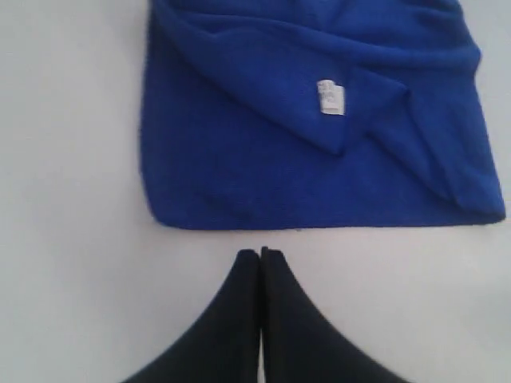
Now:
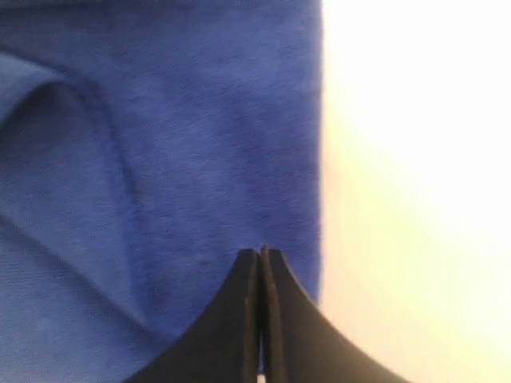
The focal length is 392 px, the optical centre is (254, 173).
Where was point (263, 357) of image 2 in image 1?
on the gripper
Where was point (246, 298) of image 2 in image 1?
on the gripper
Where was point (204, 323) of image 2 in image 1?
on the gripper
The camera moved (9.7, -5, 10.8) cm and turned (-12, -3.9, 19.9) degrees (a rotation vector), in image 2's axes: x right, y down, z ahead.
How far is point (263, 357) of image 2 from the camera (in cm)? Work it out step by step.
In image 1: it moves with the camera, so can't triangulate
Estimated depth ≈ 10.0 cm
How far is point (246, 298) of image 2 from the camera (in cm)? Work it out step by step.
In image 1: it moves with the camera, so can't triangulate
Estimated depth ≈ 8.7 cm
